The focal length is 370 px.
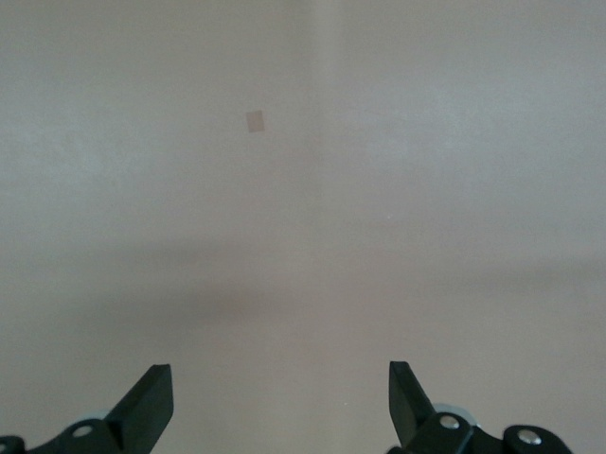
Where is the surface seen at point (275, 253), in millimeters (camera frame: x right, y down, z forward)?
(-47, 34, 565)

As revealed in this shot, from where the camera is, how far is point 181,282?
57.3cm

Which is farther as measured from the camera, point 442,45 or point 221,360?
point 221,360

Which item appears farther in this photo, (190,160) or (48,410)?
(48,410)

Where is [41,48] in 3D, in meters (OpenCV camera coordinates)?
(-0.376, -0.259, 0.517)

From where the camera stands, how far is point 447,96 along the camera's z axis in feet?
1.737

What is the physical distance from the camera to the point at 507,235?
562 millimetres

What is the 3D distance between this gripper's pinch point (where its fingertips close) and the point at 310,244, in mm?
402

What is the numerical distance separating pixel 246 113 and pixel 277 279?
0.253m

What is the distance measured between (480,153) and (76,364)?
71.8cm

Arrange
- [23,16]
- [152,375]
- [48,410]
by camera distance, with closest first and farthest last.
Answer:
[152,375] < [23,16] < [48,410]

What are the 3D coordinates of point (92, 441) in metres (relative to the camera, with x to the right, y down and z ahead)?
(-0.058, 0.057, 0.099)

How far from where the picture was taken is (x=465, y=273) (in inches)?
22.50

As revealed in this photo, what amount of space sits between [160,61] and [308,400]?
572mm

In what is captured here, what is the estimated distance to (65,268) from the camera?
1.863ft

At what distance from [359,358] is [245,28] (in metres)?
0.528

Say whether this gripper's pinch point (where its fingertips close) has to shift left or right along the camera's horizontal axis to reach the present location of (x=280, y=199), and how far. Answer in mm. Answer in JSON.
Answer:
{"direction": "left", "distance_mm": 27}

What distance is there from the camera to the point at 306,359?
59.4 cm

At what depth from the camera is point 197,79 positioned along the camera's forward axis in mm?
525

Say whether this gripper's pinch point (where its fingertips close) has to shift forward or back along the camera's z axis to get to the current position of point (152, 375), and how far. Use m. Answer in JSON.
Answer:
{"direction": "back", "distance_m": 0.025}

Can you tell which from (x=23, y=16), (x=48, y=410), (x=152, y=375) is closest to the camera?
(x=152, y=375)

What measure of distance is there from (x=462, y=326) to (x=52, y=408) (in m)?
0.687

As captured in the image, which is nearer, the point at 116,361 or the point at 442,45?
the point at 442,45

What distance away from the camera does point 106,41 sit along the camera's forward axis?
1.693 feet

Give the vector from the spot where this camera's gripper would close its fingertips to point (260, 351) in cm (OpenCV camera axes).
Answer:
(-6.2, 13.2, 42.7)

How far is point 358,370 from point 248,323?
0.194 meters

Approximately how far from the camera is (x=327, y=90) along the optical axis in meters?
0.528
